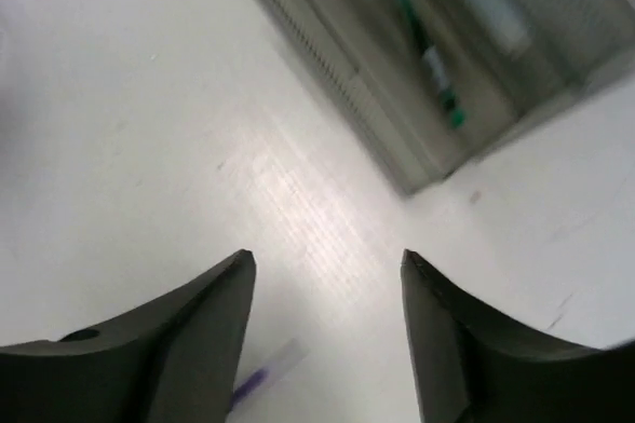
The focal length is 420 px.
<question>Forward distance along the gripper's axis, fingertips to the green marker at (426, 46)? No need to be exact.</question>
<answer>about 22 centimeters</answer>
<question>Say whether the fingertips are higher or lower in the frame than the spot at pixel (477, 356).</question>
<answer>higher</answer>
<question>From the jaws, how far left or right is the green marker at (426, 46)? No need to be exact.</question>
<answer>right 7 centimeters</answer>
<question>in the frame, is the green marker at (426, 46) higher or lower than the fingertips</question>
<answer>higher</answer>
